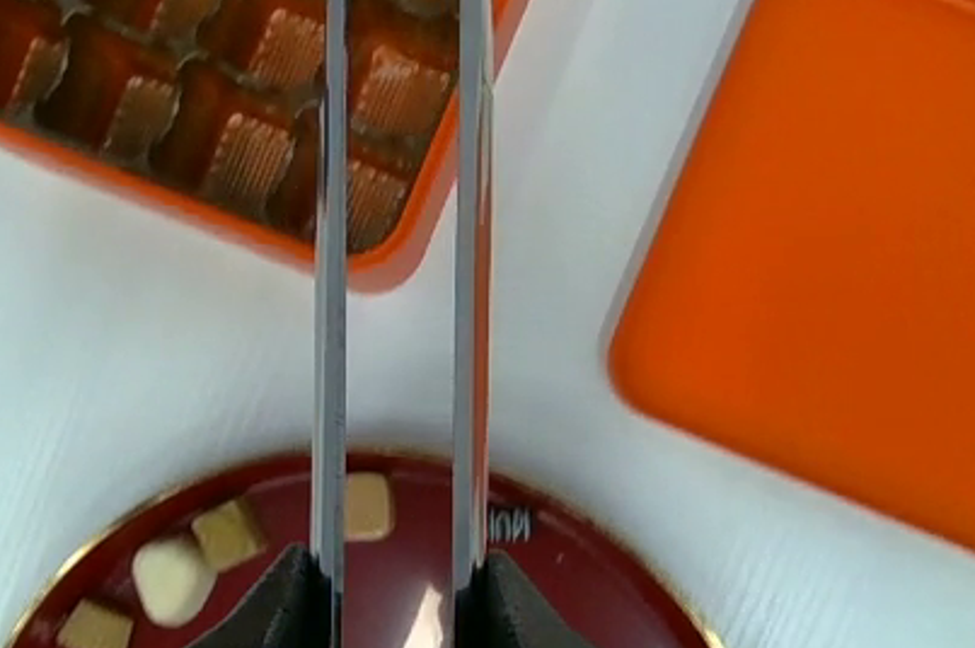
Advance the TCP 3 in along its approach direction: would it remain short of the red plate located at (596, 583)?
yep
Would the gripper have to move left or right to meet the orange lid located at (908, 293)?
right
Project the fingertip-to-orange lid located at (908, 293) vector onto the approach axis: how long is it?
approximately 7.2 in
How far do I shift left or right to line up with the red plate?
right 2.7 in
